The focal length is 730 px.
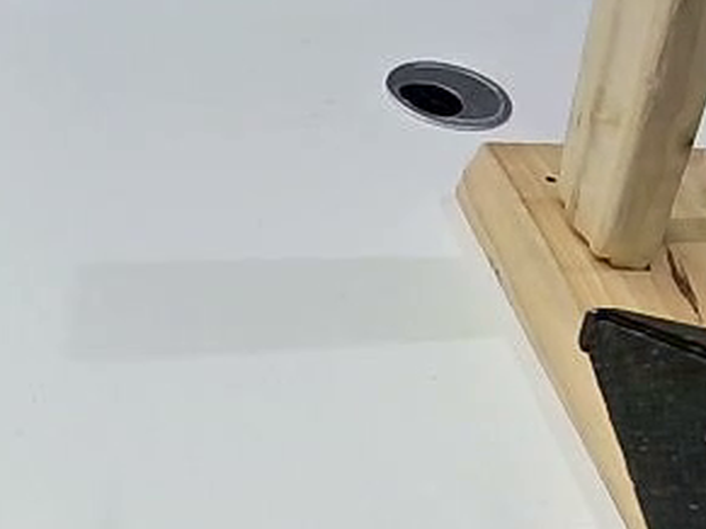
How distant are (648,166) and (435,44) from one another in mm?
203

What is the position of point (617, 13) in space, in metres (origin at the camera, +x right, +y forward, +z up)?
(0.068, 0.205, 0.066)

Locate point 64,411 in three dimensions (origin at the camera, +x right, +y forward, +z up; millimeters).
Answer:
(-79, 192, -40)

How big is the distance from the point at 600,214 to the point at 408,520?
106 millimetres

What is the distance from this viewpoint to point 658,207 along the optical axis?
226 mm

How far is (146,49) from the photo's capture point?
1.101 feet

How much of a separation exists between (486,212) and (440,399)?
79mm

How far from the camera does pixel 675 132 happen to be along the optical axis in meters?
0.210

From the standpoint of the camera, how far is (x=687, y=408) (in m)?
0.082

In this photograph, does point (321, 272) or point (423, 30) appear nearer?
point (321, 272)

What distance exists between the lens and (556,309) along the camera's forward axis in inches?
9.31

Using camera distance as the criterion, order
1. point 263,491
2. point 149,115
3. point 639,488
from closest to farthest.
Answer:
1. point 639,488
2. point 263,491
3. point 149,115

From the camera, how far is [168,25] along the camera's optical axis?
0.355m

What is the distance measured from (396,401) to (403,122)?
0.501 ft

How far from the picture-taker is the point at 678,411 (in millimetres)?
84

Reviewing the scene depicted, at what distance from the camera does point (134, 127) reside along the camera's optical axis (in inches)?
11.46

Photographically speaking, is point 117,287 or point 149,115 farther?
point 149,115

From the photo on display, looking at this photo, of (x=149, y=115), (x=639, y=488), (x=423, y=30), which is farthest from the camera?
(x=423, y=30)

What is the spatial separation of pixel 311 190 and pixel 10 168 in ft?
0.373

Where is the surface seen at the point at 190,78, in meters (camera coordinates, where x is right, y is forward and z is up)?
(-0.074, 0.325, 0.084)

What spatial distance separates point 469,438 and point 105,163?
16.3 centimetres

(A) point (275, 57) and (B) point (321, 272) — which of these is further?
(A) point (275, 57)

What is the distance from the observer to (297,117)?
319 mm
